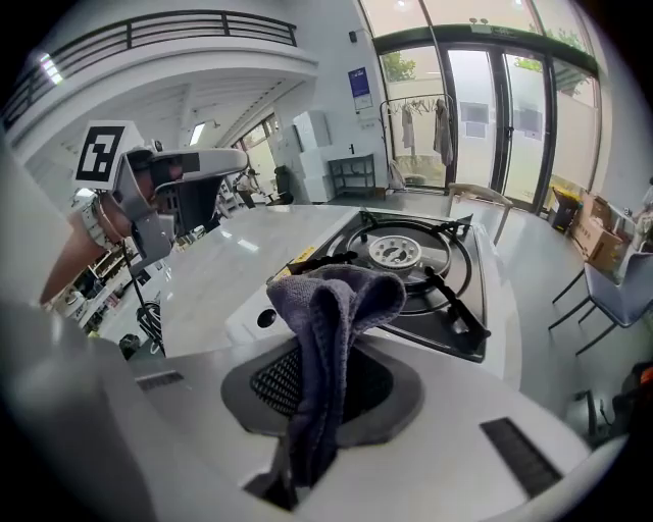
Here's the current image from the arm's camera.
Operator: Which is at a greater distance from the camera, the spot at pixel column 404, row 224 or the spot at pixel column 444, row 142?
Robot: The spot at pixel column 444, row 142, I'd say.
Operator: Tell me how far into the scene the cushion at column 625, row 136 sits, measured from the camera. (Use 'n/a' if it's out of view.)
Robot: n/a
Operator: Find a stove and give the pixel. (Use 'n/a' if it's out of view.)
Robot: column 413, row 259
